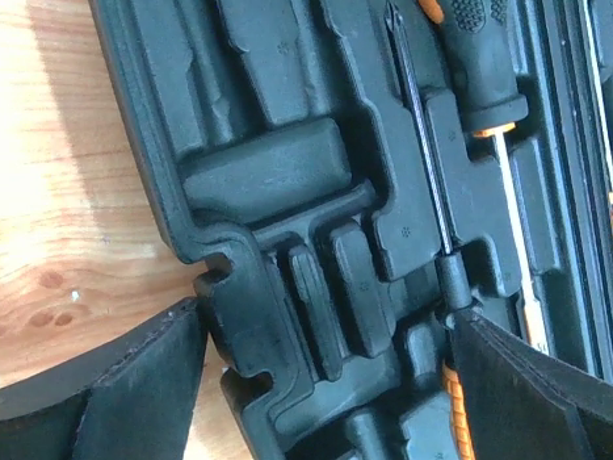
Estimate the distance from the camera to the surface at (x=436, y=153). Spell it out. Sixteen centimetres
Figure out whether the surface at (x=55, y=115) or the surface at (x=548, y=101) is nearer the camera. The surface at (x=55, y=115)
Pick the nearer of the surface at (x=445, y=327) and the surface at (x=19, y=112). The surface at (x=19, y=112)
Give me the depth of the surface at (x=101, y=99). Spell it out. Fourteen centimetres
